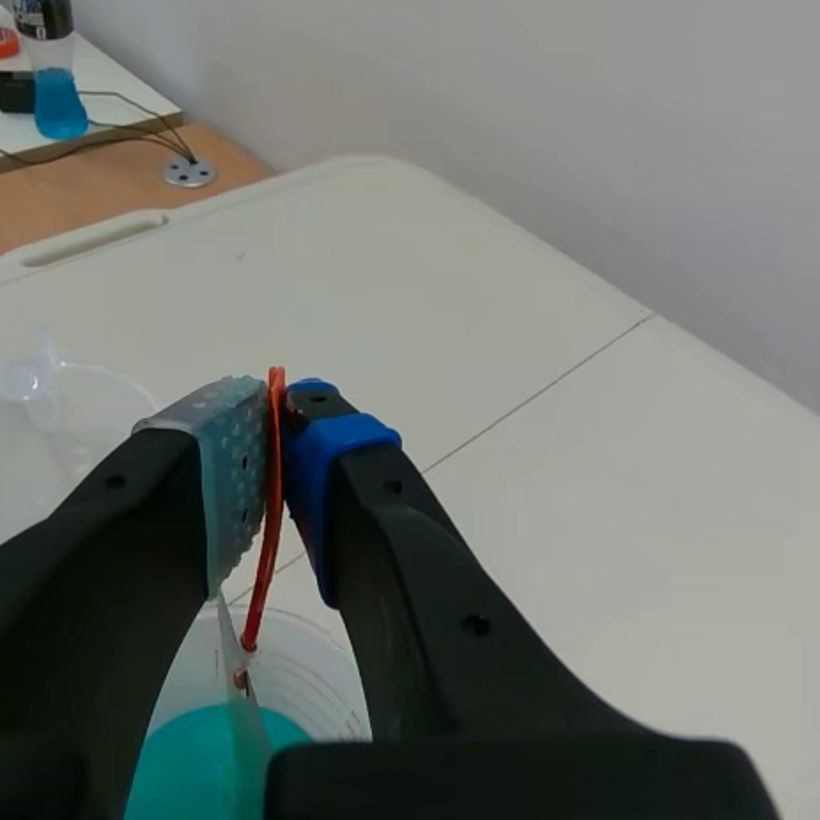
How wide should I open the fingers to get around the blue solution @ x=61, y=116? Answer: ~6.0 centimeters
